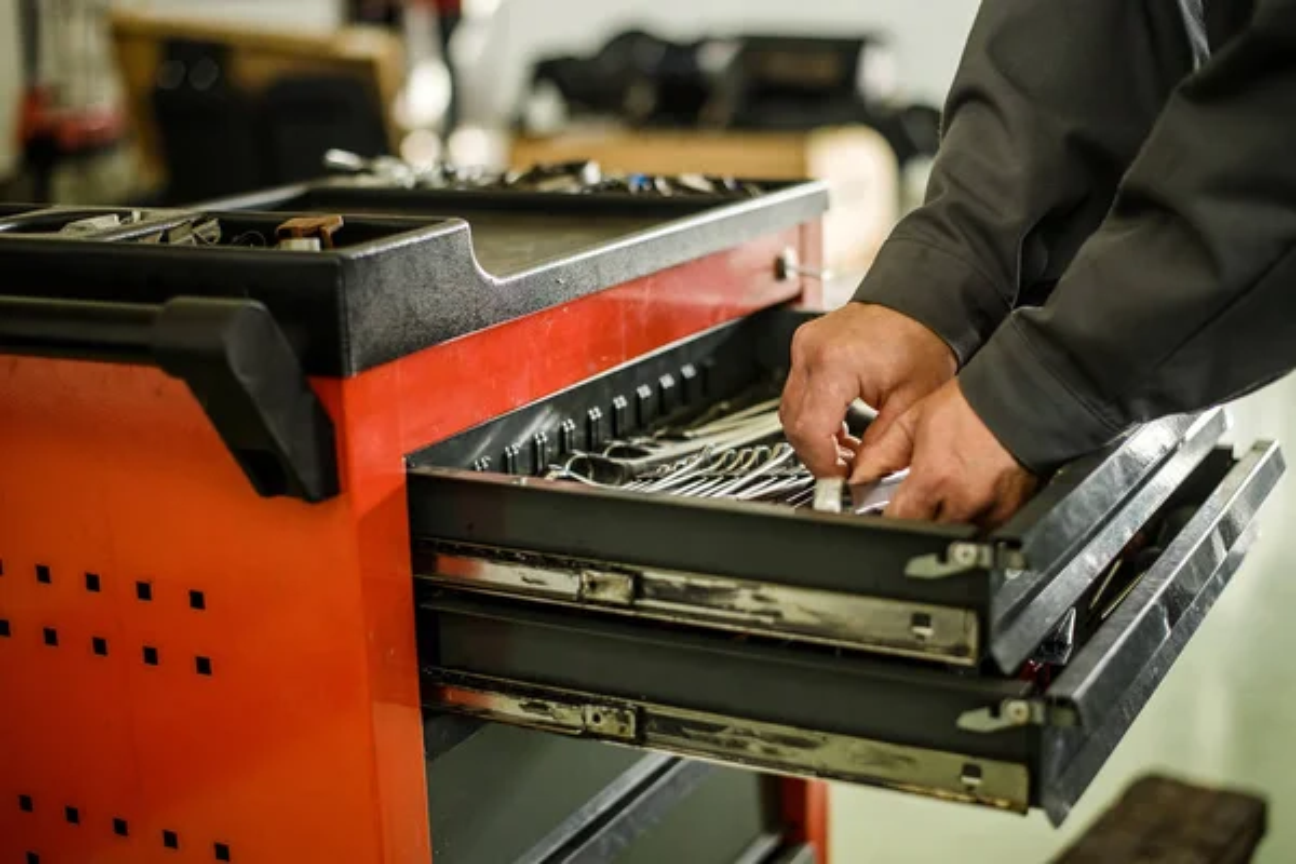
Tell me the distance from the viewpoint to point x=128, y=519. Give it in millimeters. 1577 mm
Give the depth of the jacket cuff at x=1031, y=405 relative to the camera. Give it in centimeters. 150.9 cm
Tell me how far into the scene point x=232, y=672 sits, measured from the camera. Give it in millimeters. 1576 mm
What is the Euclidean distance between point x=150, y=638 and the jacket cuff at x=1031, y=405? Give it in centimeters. 58.5 cm
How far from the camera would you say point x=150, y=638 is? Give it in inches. 62.9 in
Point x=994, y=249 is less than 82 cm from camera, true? No
